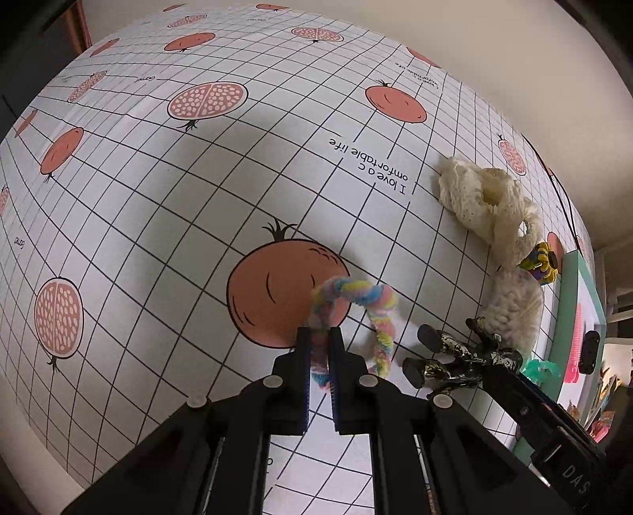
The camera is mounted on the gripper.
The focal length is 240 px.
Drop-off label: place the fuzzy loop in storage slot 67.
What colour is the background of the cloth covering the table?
The cloth's background is white.
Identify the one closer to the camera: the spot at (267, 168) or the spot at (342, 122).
The spot at (267, 168), it seems.
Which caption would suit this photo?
A robot gripper reaches over a fruit-patterned tablecloth towards a fluffy pastel loop.
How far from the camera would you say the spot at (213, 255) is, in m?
The camera is 0.129 m from the spot at (213, 255).
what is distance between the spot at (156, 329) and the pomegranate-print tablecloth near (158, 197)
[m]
That's roughly 0.083 m.
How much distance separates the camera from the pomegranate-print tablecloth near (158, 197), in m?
I'd estimate 0.130 m.
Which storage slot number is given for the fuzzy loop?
Slot 67
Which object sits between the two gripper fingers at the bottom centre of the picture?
A fuzzy multicoloured pastel loop
